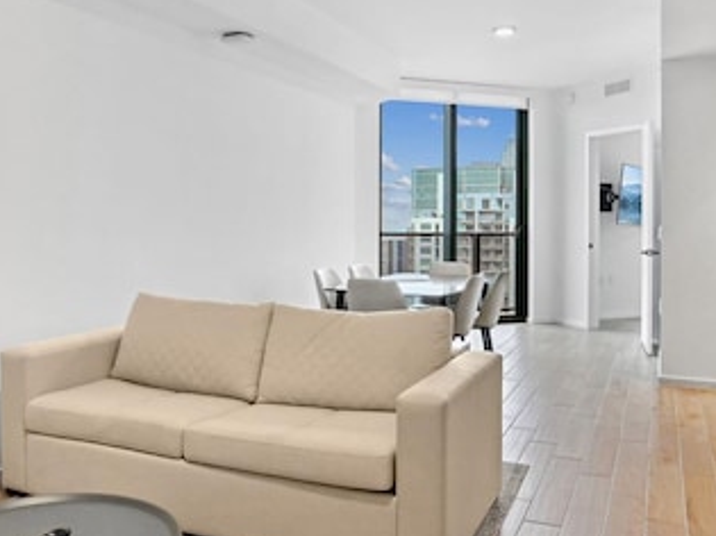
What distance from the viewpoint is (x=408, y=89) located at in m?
8.57

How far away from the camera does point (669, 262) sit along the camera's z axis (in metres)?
5.89

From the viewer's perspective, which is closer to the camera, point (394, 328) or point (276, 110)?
point (394, 328)

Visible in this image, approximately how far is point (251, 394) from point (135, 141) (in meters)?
1.85

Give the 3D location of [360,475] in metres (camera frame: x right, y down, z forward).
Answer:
(0.00, 0.70, 2.70)

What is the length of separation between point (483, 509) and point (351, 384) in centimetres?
71

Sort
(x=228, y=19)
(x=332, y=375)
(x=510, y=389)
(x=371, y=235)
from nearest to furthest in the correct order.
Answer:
1. (x=332, y=375)
2. (x=228, y=19)
3. (x=510, y=389)
4. (x=371, y=235)

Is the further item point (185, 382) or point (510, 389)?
point (510, 389)

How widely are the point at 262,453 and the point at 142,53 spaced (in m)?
2.67

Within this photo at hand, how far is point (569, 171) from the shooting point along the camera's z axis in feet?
30.3

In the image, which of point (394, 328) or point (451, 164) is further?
point (451, 164)

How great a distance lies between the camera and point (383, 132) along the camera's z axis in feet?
28.7

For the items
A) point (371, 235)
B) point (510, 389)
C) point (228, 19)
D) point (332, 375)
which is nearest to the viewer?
point (332, 375)

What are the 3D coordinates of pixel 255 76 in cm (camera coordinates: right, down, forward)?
(-76, -143, 579)

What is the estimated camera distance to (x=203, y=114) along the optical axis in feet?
16.8

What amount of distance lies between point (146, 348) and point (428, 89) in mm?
5814

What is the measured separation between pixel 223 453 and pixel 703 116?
4472 mm

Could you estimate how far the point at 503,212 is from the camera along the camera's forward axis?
953 centimetres

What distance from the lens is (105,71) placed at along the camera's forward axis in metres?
4.20

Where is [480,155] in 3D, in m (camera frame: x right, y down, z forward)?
(1.44, -1.34, 9.41)

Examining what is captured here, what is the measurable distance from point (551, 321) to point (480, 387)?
6.48 metres

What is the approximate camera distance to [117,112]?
14.1ft

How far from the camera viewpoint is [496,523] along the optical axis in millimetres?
3265
